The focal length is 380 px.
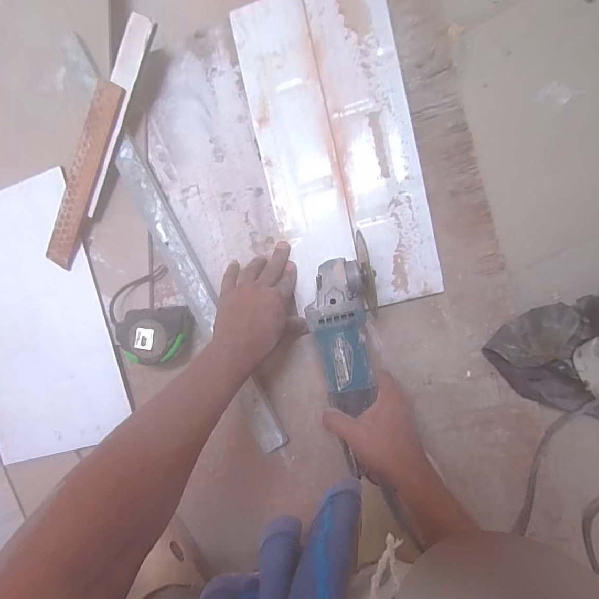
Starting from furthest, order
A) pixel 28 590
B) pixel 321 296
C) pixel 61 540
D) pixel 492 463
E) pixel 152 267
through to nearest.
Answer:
pixel 152 267 > pixel 492 463 > pixel 321 296 > pixel 61 540 > pixel 28 590

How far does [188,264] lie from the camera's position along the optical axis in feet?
1.649

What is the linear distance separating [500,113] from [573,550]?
54.8cm

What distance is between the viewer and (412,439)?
1.191 ft

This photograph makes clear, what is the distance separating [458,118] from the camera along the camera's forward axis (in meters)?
0.484

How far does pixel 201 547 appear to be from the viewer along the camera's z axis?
0.514 meters

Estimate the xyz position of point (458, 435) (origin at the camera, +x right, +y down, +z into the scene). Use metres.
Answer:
(0.204, 0.178, 0.467)

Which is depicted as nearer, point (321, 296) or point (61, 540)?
point (61, 540)

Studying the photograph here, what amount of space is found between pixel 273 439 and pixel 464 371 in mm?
262

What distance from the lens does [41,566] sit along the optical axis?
0.635 ft

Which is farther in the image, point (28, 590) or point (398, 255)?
point (398, 255)

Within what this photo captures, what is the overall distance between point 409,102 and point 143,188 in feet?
1.155

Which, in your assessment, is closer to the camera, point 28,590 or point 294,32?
point 28,590

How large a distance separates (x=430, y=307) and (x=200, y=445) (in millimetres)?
320

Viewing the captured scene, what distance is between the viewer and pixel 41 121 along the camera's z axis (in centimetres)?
56.0

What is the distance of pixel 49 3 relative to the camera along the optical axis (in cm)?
54.0

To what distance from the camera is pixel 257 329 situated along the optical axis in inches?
15.73

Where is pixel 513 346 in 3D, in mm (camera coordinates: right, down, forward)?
(250, 60, 439)

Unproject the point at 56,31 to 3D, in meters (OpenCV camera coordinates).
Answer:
(-0.320, -0.344, 0.535)

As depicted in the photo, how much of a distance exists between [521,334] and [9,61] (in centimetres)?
78.4

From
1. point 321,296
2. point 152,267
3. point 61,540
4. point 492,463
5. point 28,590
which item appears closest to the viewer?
point 28,590

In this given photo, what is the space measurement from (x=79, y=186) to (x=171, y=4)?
0.287m

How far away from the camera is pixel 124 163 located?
0.520m
